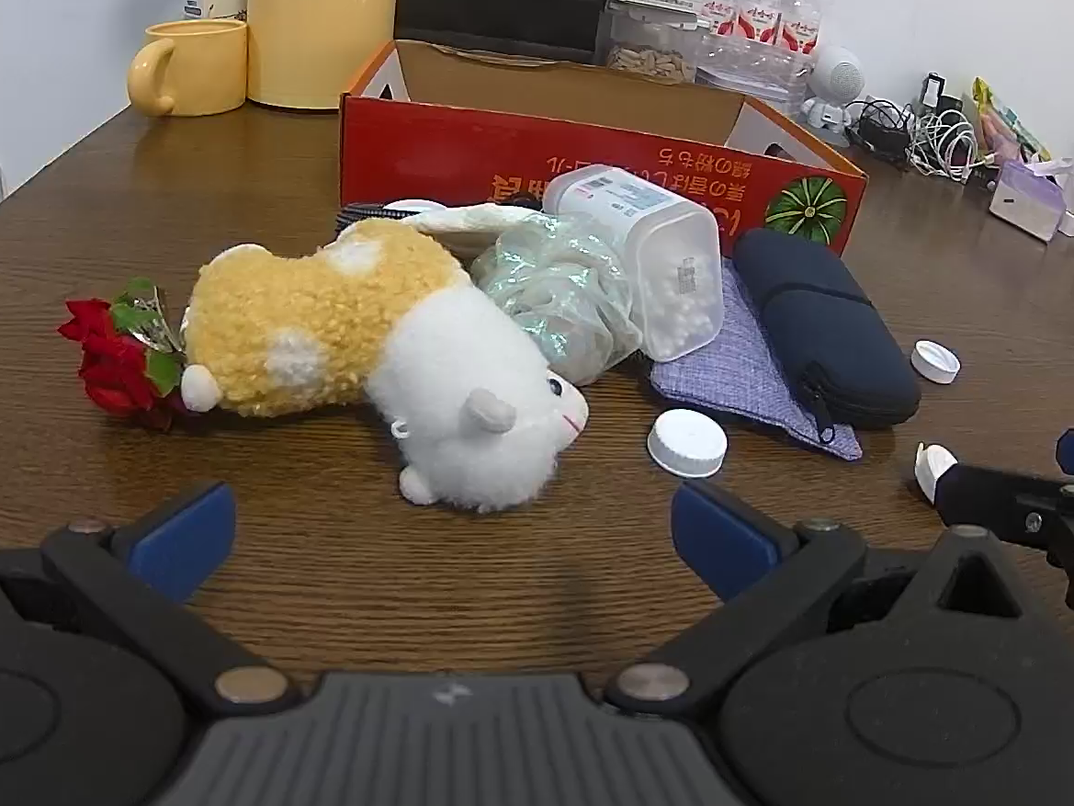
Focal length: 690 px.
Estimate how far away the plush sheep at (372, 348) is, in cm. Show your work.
Real span ≈ 13.5 cm
Edge pixels: (199, 276), (577, 434)
Apparent span = √((577 - 199)² + (434 - 276)²) = 410 px
Distance = focal length × real span / apparent span = 690 × 13.5 / 410 = 22.7 cm
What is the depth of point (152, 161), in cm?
45.7
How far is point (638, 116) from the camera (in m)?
0.581
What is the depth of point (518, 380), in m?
0.206
